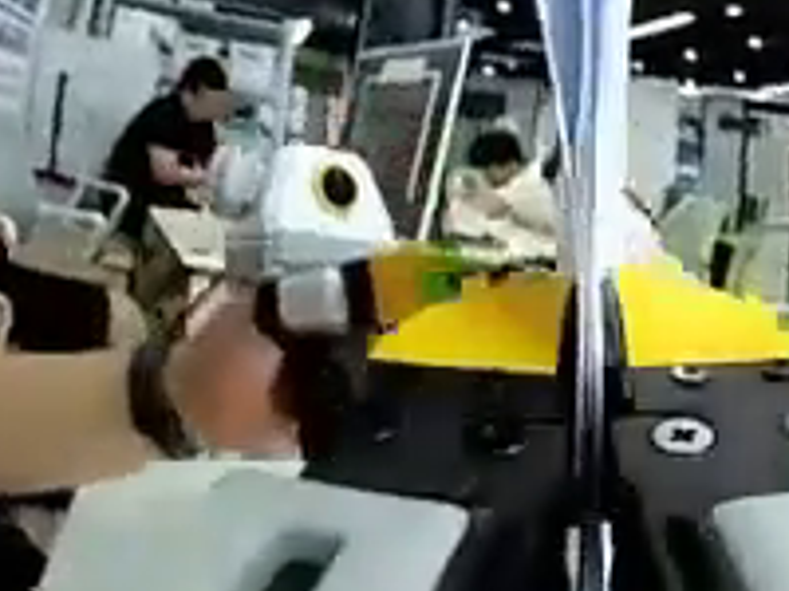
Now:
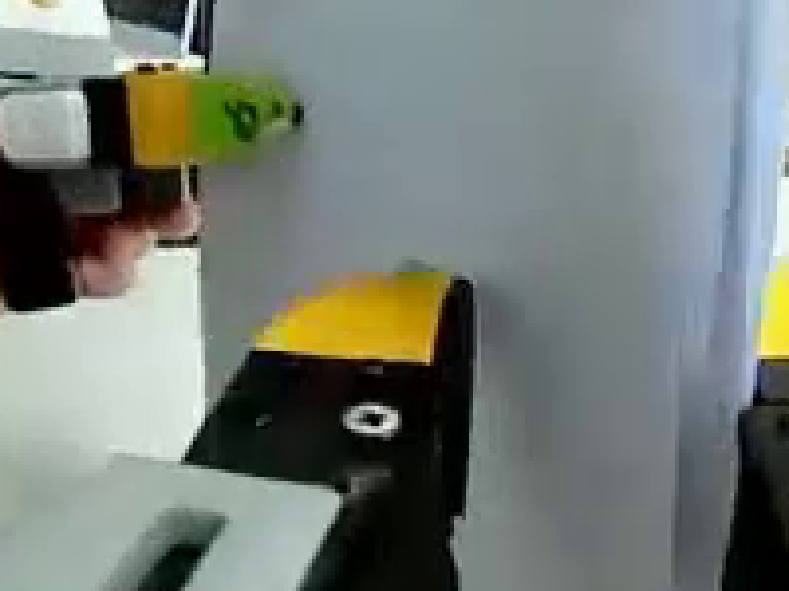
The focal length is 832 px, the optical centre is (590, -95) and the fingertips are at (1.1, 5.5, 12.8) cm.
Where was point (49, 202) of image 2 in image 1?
[331, 365]
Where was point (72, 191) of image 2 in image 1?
[343, 352]
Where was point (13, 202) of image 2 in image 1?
[305, 368]
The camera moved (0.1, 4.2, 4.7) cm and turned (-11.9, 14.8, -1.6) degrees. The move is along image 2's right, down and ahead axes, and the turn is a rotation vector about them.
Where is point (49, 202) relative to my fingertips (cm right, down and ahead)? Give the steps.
In image 1: (331, 365)
Lens distortion: too large to triangulate
Depth by eye ≈ 23.6 cm
Right of the camera ≈ -19.2 cm
Down from the camera ≈ 10.6 cm
From the fingertips = (right, down, depth) − fingertips = (-19.2, 10.6, 23.6) − (1.1, 5.5, 12.8) = (-20.3, 5.1, 10.8) cm
Between the fingers? no
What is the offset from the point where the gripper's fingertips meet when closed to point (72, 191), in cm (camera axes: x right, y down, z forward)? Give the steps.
In image 1: (343, 352)
Lens distortion: too large to triangulate
Depth by eye ≈ 23.2 cm
Right of the camera ≈ -17.7 cm
Down from the camera ≈ 9.8 cm
From the fingertips = (right, down, depth) − fingertips = (-17.7, 9.8, 23.2) − (1.1, 5.5, 12.8) = (-18.8, 4.3, 10.4) cm
Between the fingers? no
